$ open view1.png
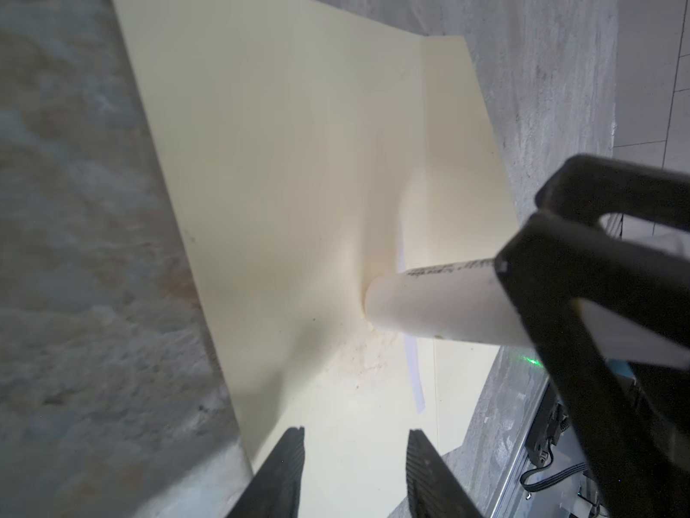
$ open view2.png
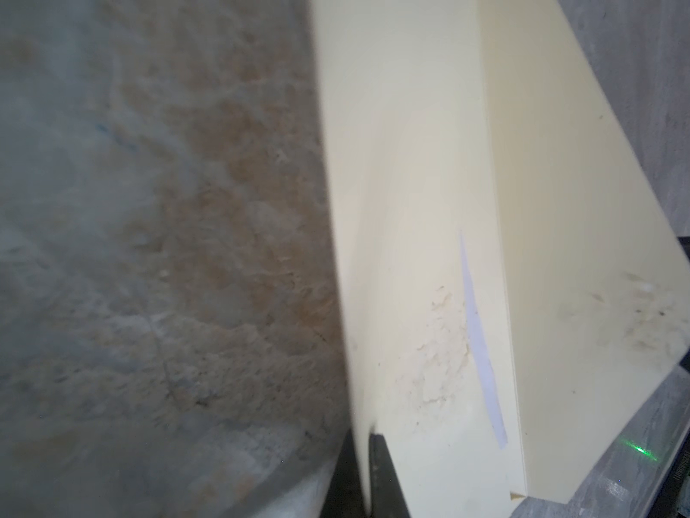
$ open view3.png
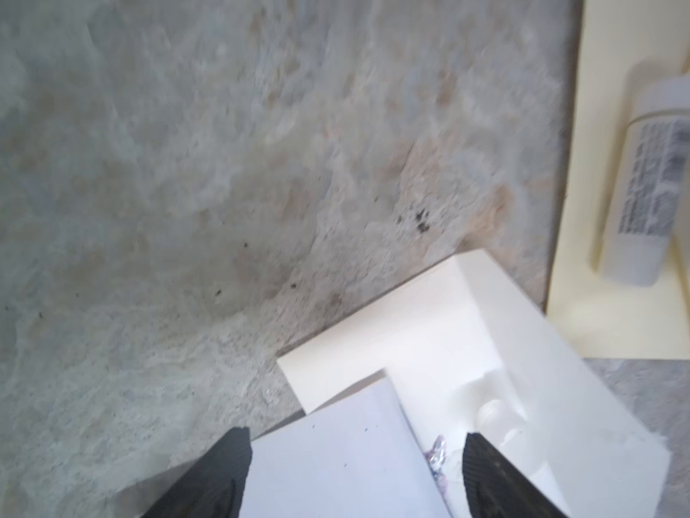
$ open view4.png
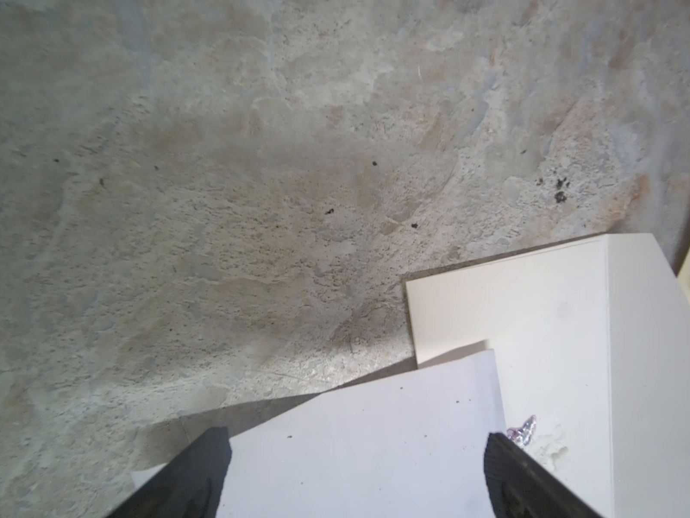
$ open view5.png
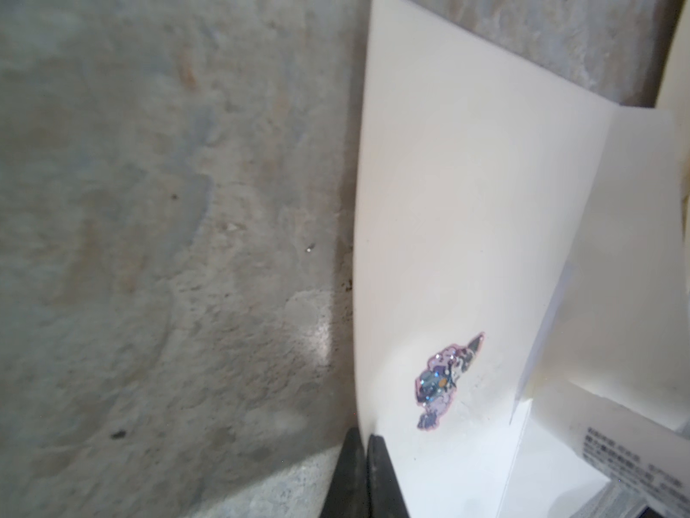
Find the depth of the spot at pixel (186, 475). 78 mm
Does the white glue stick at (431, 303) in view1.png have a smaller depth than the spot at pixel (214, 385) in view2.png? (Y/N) N
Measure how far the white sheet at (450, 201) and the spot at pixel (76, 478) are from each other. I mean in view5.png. 115 mm
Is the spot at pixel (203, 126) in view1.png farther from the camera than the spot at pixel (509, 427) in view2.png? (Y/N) N
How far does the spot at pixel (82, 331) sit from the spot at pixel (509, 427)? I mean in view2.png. 152 mm
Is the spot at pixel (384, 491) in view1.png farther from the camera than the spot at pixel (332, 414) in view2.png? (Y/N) Y
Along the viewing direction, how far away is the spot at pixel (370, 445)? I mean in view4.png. 136 mm
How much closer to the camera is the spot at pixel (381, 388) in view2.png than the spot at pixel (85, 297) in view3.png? 64 mm
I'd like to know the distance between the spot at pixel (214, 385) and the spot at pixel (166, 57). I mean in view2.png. 72 mm
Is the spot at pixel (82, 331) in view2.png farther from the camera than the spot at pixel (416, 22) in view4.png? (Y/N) N
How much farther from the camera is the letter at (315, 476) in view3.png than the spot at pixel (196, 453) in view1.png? 72 mm
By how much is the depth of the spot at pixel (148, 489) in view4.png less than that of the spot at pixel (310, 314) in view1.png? 42 mm
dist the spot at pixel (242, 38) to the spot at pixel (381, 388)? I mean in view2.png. 97 mm
